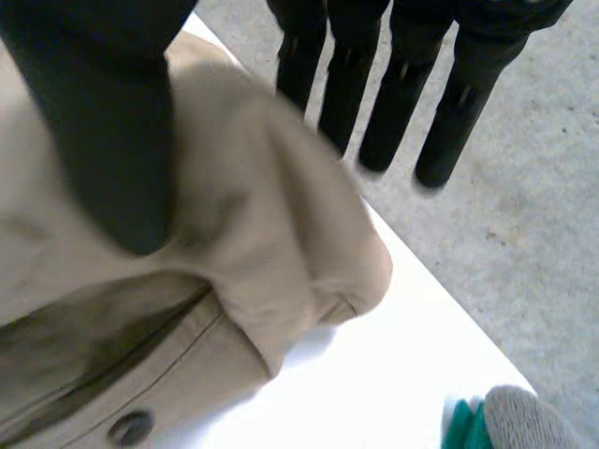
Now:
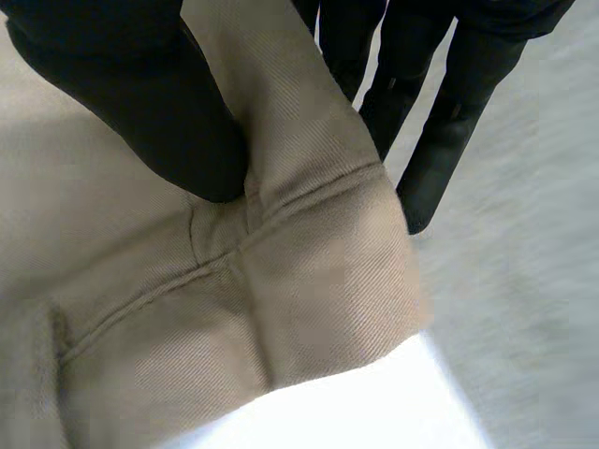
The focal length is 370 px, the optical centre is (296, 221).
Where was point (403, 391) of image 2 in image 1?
[393, 284]
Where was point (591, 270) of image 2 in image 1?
[539, 139]
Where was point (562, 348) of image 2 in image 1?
[526, 219]
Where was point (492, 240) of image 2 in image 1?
hidden
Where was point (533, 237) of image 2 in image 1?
[483, 121]
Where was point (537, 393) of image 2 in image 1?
[512, 266]
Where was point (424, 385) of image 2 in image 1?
[411, 281]
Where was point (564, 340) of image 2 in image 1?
[527, 210]
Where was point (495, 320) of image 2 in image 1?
[464, 209]
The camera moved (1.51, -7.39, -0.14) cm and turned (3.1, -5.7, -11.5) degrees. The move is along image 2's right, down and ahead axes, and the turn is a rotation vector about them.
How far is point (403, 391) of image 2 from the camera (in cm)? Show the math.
In image 1: (393, 284)
Lens distortion: small
With the camera's turn undone = (393, 284) rotated by (-3.1, 5.7, 11.5) degrees = (417, 330)
Parallax in y = 330 − 391 = -61 px
Pixels from centre = 330 − 221 = 109 px
Depth = (focal length × move down − pixels from centre × move ahead) / parallax = (370 × (-7.39) − 109 × (-0.14)) / (-61) = (-2734.3 − (-15.26)) / (-61) = -2719.04 / (-61) = 44.6 cm
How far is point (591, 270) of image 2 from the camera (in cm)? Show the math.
In image 1: (539, 139)
Lens distortion: small
With the camera's turn undone = (539, 139) rotated by (-3.1, 5.7, 11.5) degrees = (604, 211)
Parallax in y = 211 − 270 = -59 px
Pixels from centre = 211 − 221 = -10 px
Depth = (focal length × move down − pixels from centre × move ahead) / parallax = (370 × (-7.39) − (-10) × (-0.14)) / (-59) = (-2734.3 − 1.4) / (-59) = -2735.7 / (-59) = 46.4 cm
